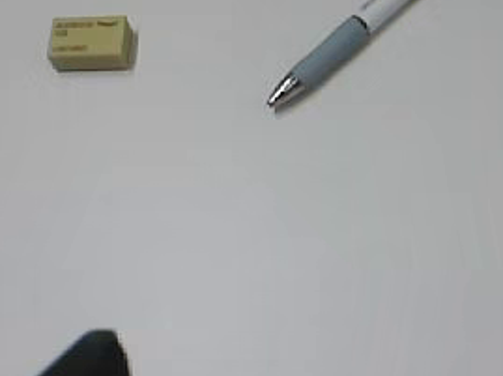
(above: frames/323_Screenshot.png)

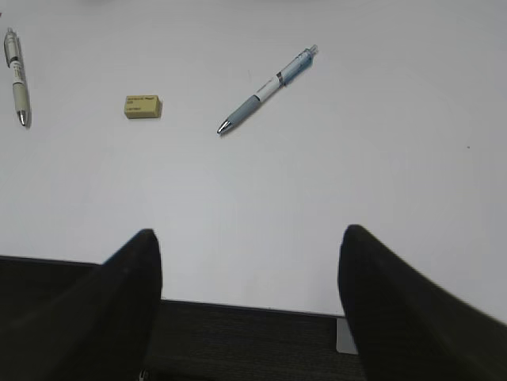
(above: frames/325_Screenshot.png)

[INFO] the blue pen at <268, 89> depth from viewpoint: 38.9 cm.
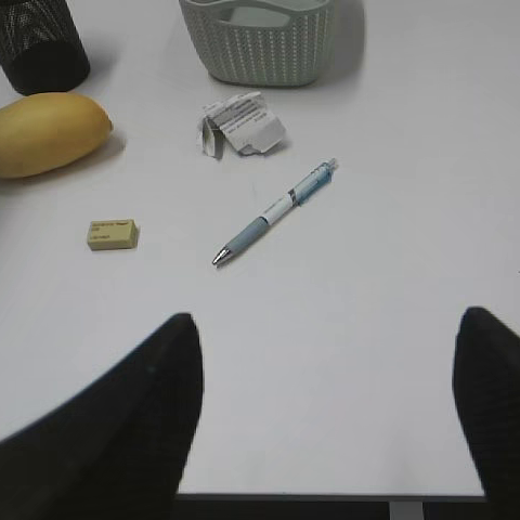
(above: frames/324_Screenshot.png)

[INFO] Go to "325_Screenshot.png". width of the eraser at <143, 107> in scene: 2.3 cm.
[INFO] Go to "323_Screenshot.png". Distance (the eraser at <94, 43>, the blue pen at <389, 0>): 12.6 cm.
